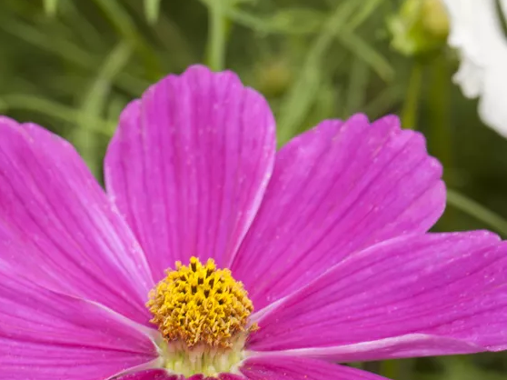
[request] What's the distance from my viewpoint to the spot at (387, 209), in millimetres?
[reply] 191
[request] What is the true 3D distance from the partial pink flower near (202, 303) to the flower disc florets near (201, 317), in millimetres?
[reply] 3
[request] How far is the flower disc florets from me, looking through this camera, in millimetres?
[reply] 195
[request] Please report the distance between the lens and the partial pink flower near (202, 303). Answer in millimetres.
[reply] 193
